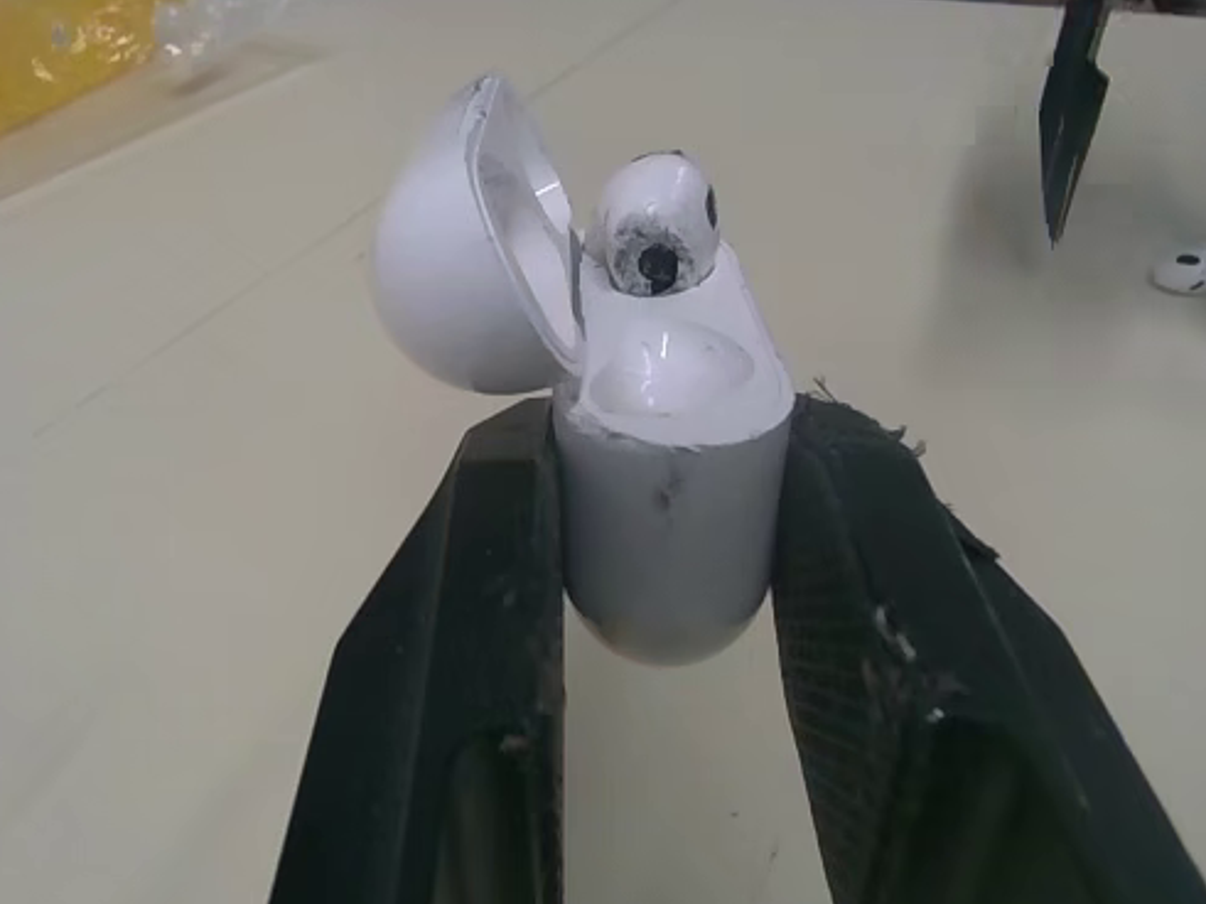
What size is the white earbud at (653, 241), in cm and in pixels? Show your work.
Actual size: about 1.3 cm
Edges: (653, 155), (653, 296)
Size in the image = 296 - 155 = 141 px
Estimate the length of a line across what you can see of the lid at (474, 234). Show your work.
Actual size: about 2.7 cm
Edges: (471, 87), (479, 389)
Size in the image = sqrt((479 - 471)^2 + (389 - 87)^2) = 302 px
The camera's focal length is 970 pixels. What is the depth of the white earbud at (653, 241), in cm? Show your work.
Distance = focal length * actual size / size in the image = 970 * 1.3 / 141 = 8.9 cm
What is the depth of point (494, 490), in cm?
7.3
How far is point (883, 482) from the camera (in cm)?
7.2
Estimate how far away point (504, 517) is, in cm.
7.0
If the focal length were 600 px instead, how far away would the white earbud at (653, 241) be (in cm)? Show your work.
Distance = focal length * actual size / size in the image = 600 * 1.3 / 141 = 5.5 cm
